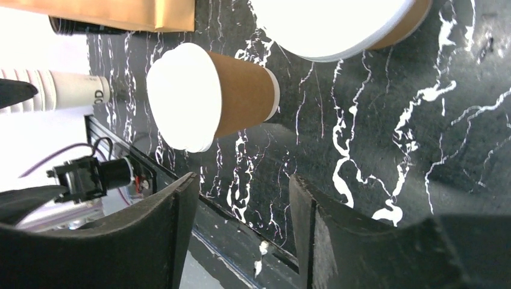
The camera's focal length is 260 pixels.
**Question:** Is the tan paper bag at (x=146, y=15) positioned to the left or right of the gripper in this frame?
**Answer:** Left.

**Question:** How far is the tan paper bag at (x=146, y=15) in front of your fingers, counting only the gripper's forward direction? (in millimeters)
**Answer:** About 230 mm.

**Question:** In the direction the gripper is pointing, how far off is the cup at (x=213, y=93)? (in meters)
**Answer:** About 0.075 m.

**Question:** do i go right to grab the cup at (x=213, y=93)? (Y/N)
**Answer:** N.

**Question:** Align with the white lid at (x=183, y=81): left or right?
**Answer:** Left.

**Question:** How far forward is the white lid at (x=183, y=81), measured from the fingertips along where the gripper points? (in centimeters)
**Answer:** About 8.7 cm.

